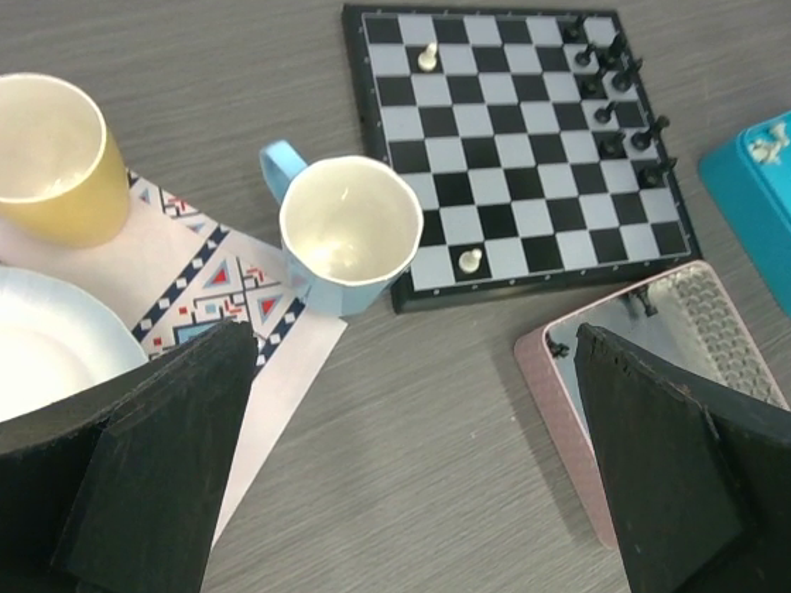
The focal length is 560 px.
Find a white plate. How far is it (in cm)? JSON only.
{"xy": [50, 342], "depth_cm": 34.1}
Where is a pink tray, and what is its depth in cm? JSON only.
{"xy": [697, 331], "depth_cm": 48.3}
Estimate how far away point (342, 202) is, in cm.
37.5
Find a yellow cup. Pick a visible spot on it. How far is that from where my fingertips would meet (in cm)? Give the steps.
Where the fingertips would meet: at (414, 335), depth ≈ 14.9 cm
Yellow cup: at (50, 172), depth ≈ 37.1 cm
Forward = object depth − fingertip depth = 37.1 − 14.9 = 22.2 cm
Right of the fingertips ≈ -25.1 cm
Down from the fingertips ≈ -8.2 cm
Straight-line distance = √(forward² + right² + down²) = √(22.2² + (-25.1)² + (-8.2)²) = 34.5 cm
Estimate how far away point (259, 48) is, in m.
0.471
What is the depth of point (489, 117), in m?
0.485
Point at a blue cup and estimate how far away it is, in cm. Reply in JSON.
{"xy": [351, 218], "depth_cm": 39.5}
